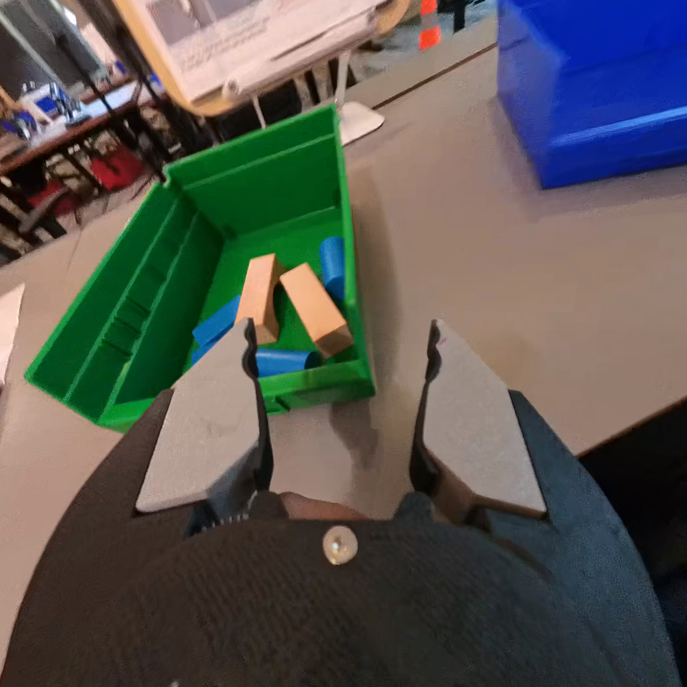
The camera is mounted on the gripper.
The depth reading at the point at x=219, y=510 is 6.4 cm.
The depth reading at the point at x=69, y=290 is 46.6 cm.
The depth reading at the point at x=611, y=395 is 17.4 cm.
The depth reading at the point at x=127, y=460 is 6.7 cm.
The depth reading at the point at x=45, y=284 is 50.5 cm.
